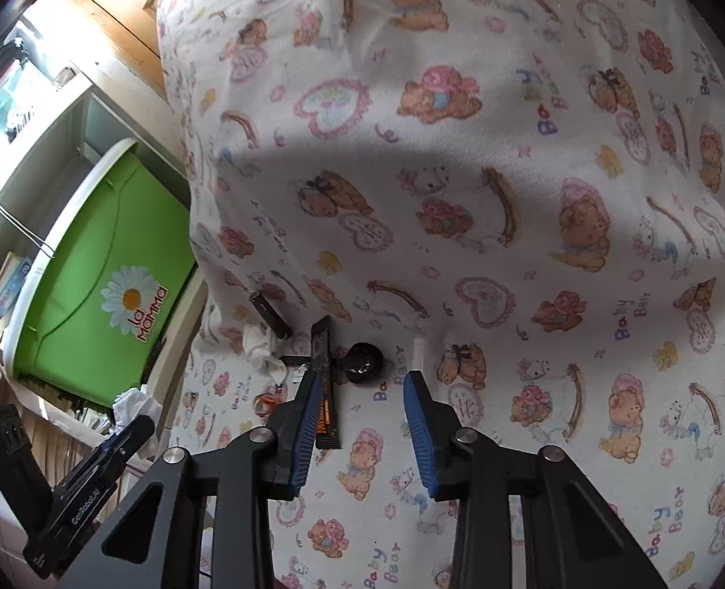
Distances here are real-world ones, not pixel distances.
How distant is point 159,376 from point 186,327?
0.094 m

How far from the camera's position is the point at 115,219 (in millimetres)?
339

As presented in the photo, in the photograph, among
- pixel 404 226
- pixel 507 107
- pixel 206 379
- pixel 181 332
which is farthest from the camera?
pixel 181 332

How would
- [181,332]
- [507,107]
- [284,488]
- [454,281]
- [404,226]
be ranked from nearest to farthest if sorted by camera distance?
1. [284,488]
2. [507,107]
3. [404,226]
4. [454,281]
5. [181,332]

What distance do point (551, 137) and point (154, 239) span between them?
0.537 meters

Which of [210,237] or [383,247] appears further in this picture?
[210,237]

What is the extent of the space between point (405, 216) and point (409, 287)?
0.050m

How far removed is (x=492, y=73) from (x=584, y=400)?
0.161 m

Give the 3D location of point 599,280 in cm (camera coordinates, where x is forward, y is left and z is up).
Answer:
(10.5, -11.0, 0.7)

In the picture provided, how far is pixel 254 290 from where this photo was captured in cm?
24.4

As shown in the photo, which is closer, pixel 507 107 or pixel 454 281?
pixel 507 107

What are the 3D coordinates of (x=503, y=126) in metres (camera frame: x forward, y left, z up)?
(0.086, -0.051, 0.062)

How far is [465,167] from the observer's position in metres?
0.091

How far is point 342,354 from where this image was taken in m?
0.221

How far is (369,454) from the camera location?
17.1 centimetres

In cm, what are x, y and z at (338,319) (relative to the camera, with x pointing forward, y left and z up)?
(22.1, 1.8, -1.9)

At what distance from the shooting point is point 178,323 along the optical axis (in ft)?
1.374

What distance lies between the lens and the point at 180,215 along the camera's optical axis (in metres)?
0.450

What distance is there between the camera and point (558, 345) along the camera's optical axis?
13.9cm

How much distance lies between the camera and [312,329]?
0.772 feet

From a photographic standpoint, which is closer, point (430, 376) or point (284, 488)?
point (284, 488)

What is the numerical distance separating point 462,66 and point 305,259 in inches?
5.21
